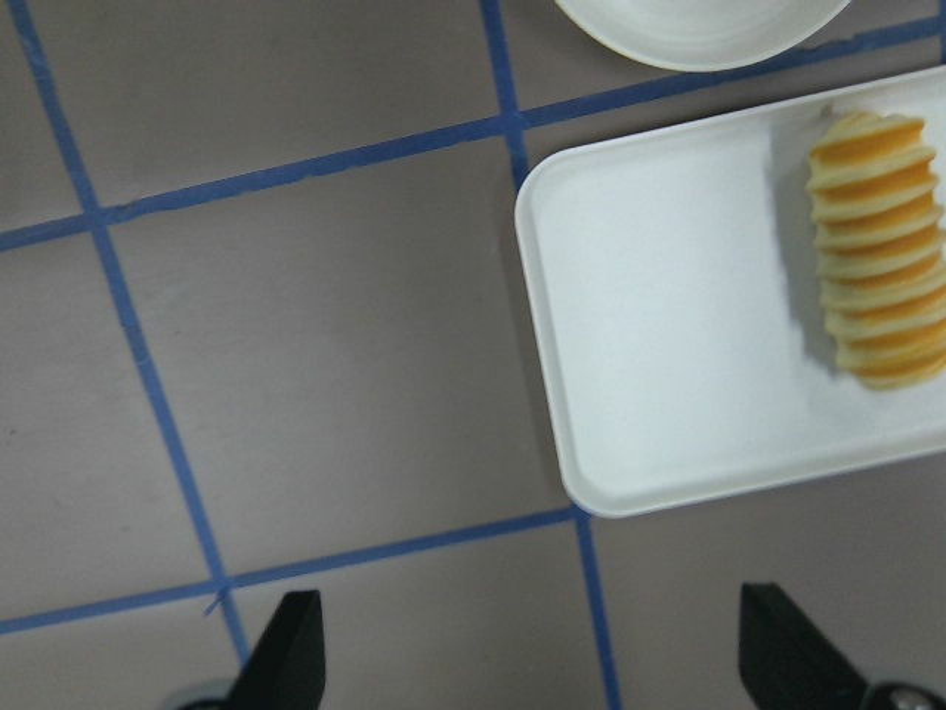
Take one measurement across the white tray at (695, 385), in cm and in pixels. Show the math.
Real size ≈ 22.8 cm
Edge pixels: (721, 116), (796, 479)
Size in pixels = √((796 − 721)² + (479 − 116)²) = 371 px
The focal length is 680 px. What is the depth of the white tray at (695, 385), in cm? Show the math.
Depth = focal length × real size ÷ size in pixels = 680 × 22.8 ÷ 371 = 41.8 cm
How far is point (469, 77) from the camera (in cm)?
36.7
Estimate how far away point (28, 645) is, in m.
0.460
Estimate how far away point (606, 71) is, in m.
0.367
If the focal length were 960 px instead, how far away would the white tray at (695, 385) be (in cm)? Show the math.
Depth = focal length × real size ÷ size in pixels = 960 × 22.8 ÷ 371 = 59.0 cm
